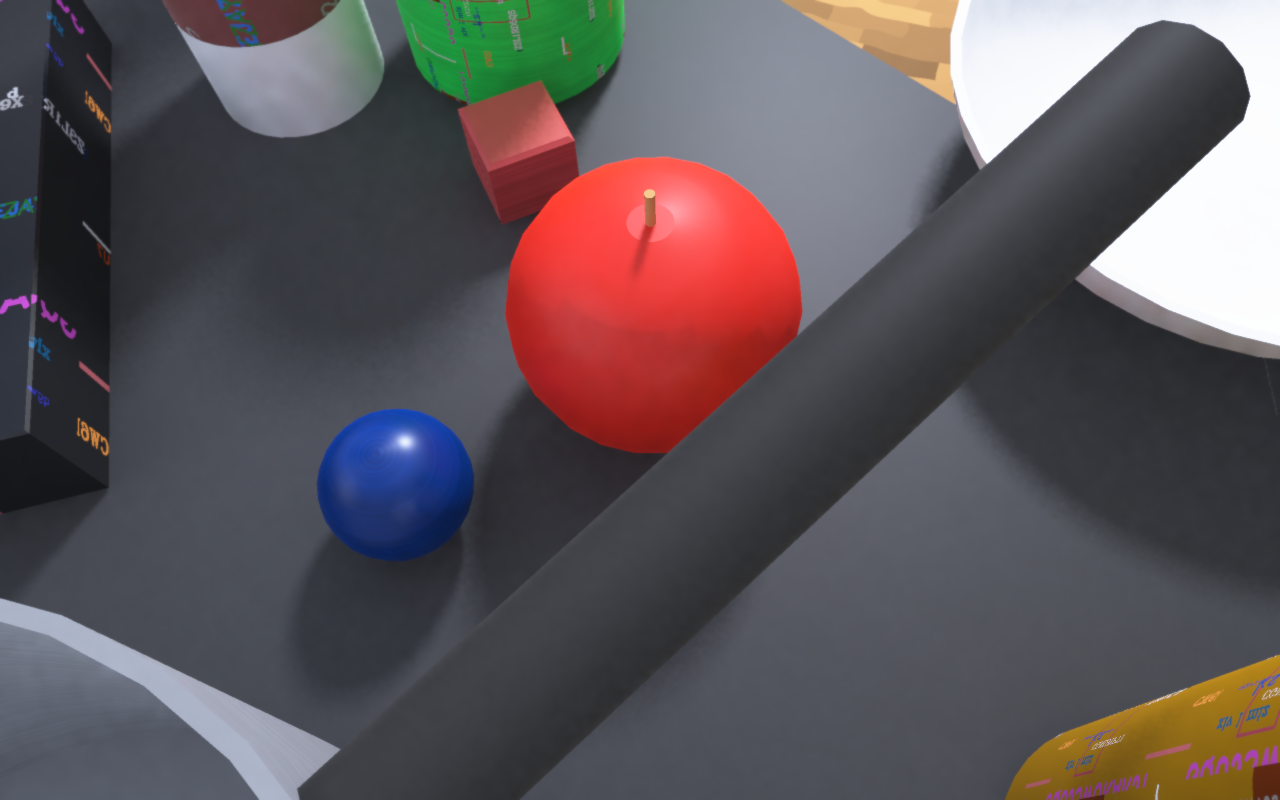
Based on this photo, what's the distance between the ball at (395, 484) and the surface at (748, 307)? No need to be exact. -> approx 9 cm
Identify the one closer to the camera: the cube at (520, 149) or the ball at (395, 484). -> The ball sits closer.
The surface at (107, 220) and the surface at (897, 493): distance? No need to be exact. -> Around 27 cm, point to point.
Can you tell how far the surface at (65, 158) is from the camera? No need to be exact. -> Depth: 29 cm.
Judge whether the surface at (107, 220) lies more than 10 cm away from the camera. -> yep
